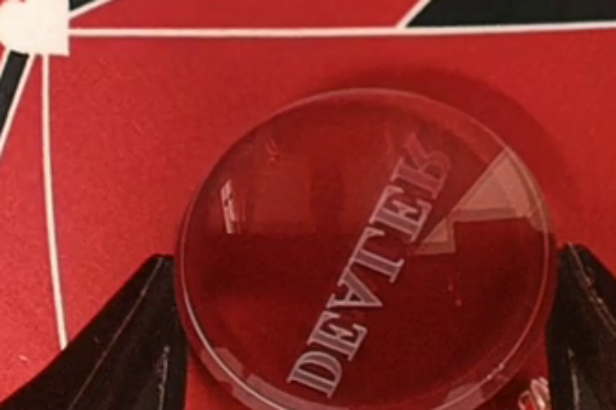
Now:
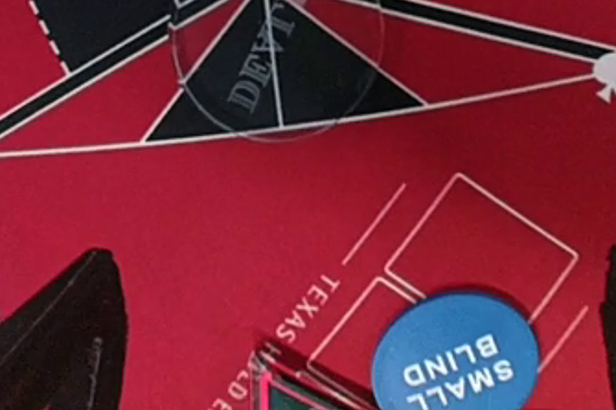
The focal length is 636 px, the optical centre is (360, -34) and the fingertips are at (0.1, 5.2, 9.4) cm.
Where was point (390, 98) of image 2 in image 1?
out of view
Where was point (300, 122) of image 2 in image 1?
out of view
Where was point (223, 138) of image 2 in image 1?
[544, 31]
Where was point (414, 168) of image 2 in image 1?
out of view
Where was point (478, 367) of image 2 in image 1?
out of view
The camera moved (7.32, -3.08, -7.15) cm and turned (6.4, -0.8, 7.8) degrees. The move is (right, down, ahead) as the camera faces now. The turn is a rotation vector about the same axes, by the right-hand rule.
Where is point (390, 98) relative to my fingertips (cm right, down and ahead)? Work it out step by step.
Match in image 1: out of view, so can't triangulate
Depth: about 17.7 cm
Right of the camera = (x - centre x) * depth / focal length = (390 - 360) * 17.7 / 636 = 0.8 cm
Down from the camera = (y - centre y) * depth / focal length = (98 - (-34)) * 17.7 / 636 = 3.7 cm
Offset = (right, down, depth) - fingertips = (0.8, 3.7, 17.7) - (0.1, 5.2, 9.4) = (0.7, -1.5, 8.3) cm
Between the fingers? no
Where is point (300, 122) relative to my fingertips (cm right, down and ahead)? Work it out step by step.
Match in image 1: out of view, so can't triangulate
Depth: about 17.5 cm
Right of the camera = (x - centre x) * depth / focal length = (300 - 360) * 17.5 / 636 = -1.7 cm
Down from the camera = (y - centre y) * depth / focal length = (122 - (-34)) * 17.5 / 636 = 4.3 cm
Offset = (right, down, depth) - fingertips = (-1.7, 4.3, 17.5) - (0.1, 5.2, 9.4) = (-1.8, -0.9, 8.1) cm
Between the fingers? no
